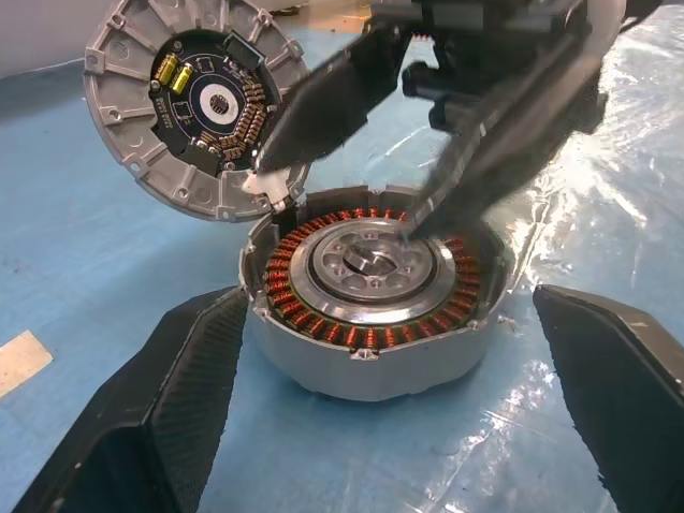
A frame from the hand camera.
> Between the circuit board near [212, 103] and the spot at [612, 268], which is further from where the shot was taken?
the spot at [612, 268]
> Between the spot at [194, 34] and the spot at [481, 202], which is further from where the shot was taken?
the spot at [194, 34]
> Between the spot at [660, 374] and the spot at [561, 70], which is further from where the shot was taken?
the spot at [561, 70]
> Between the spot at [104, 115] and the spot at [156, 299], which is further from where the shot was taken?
the spot at [156, 299]
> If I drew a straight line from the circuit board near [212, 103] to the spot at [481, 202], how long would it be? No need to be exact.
11 cm
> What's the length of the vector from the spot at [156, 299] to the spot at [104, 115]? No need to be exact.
8 cm
